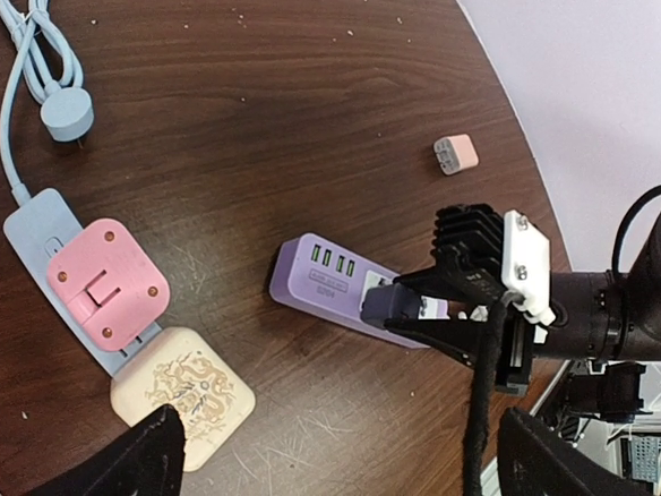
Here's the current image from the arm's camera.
**Which side of the image centre is crowded by the blue-grey strip, right or left?
[A] right
[B] left**
B

**Starting from the centre of the picture, which direction leads toward the blue-grey strip, left or right?
[A] right
[B] left**
B

